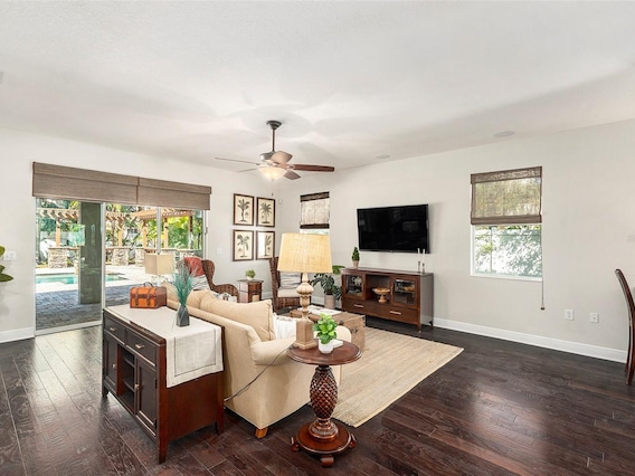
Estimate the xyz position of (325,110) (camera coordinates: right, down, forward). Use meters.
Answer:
(0.09, -1.39, 3.55)

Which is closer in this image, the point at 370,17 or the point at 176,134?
the point at 370,17

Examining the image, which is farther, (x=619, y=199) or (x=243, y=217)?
(x=243, y=217)

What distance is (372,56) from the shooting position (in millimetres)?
2528

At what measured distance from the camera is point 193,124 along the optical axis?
3979 mm

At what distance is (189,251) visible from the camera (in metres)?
6.30

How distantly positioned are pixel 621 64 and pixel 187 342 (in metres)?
3.90

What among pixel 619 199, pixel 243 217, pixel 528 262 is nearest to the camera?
pixel 619 199

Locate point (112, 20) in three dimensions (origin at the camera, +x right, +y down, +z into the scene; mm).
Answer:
(-1328, -1407, 2085)

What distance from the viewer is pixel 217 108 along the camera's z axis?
3.50 meters

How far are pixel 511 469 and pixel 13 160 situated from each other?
6.21m

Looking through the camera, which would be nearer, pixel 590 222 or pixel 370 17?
pixel 370 17

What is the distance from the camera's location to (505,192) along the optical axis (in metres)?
4.70

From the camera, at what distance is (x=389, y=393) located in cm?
300

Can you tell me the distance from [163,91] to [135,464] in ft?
9.87

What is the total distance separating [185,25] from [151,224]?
4.25 metres

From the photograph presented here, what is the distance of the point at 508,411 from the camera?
2.73m

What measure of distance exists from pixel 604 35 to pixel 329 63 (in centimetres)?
190

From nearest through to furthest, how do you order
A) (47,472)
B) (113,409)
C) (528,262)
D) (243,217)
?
(47,472)
(113,409)
(528,262)
(243,217)

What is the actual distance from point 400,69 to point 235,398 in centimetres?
292

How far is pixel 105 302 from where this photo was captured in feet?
17.1

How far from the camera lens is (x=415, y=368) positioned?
3.60 meters

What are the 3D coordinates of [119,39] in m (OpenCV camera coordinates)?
(-1.40, -1.40, 2.28)
